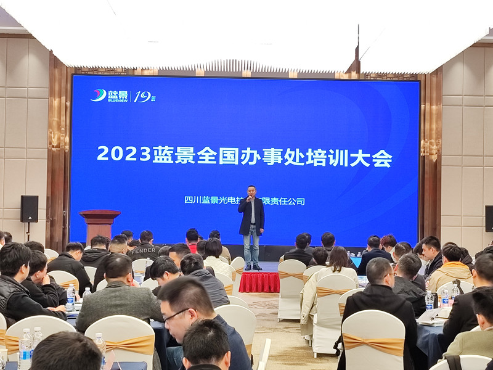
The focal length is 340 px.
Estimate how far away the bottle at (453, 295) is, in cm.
300.0
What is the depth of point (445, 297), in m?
2.95
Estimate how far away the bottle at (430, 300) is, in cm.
273.0
